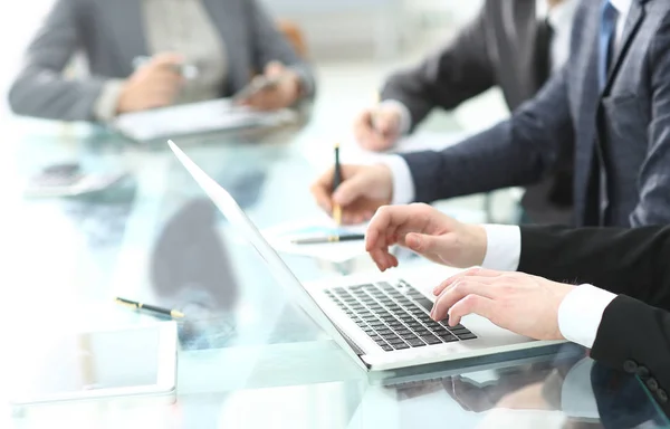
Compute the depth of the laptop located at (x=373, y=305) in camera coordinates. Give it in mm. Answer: 1334 millimeters
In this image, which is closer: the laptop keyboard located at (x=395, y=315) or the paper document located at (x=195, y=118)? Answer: The laptop keyboard
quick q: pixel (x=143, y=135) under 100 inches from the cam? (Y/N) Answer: Y
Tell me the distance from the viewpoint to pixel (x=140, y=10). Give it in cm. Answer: 249.1 centimeters
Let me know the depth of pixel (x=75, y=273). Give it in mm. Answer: 1530 millimeters
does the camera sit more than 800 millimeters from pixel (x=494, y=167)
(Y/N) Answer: Y
